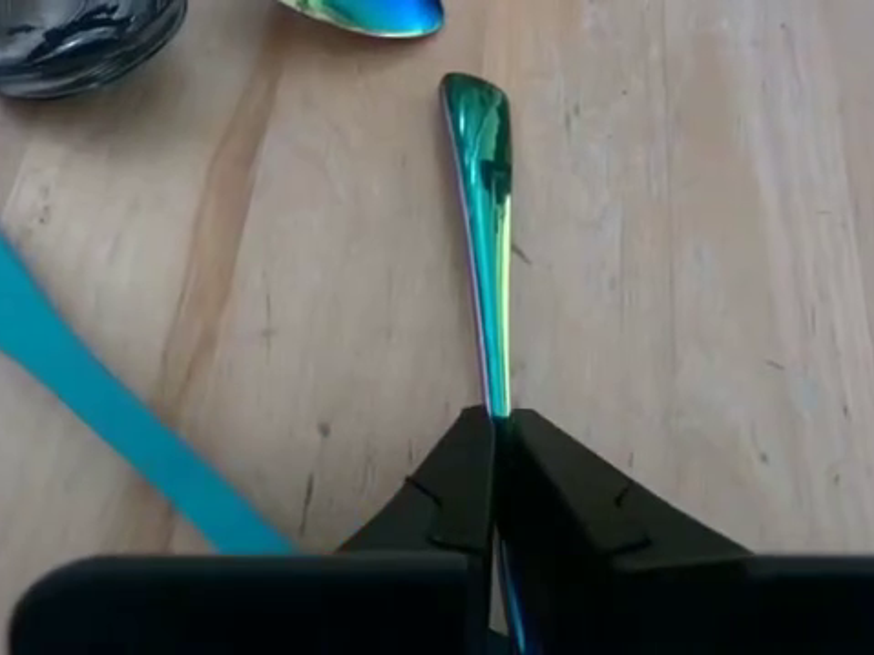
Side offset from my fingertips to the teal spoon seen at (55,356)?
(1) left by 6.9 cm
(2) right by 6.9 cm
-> (1)
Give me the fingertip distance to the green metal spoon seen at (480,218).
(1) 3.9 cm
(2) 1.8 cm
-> (1)
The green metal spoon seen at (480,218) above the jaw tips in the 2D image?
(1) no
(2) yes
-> (2)
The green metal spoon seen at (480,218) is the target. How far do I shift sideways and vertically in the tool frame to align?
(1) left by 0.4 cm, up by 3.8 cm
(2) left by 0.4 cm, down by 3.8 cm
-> (1)
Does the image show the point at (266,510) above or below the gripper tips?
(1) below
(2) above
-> (1)
